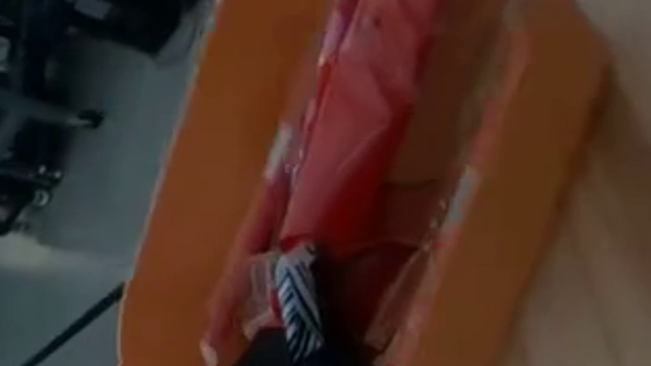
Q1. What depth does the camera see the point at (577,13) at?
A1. 0.305 m.

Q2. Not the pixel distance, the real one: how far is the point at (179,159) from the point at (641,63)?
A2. 0.235 m.

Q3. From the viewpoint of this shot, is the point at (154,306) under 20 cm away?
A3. No.

